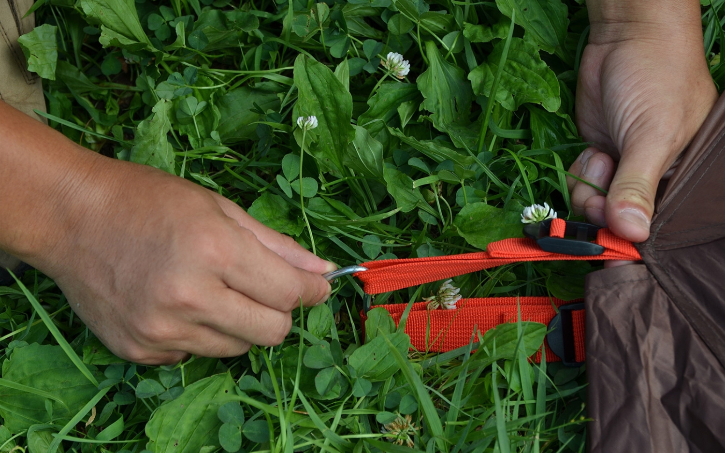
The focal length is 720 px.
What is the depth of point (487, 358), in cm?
35.0
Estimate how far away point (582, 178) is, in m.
0.38
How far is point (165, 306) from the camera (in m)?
0.31
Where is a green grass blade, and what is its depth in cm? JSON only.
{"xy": [496, 84], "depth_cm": 38.7}
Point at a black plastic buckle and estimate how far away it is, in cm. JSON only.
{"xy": [565, 242], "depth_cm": 33.8}
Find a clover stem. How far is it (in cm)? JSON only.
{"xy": [301, 193], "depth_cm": 36.5}
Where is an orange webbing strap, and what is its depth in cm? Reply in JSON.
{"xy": [480, 260], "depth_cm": 35.1}
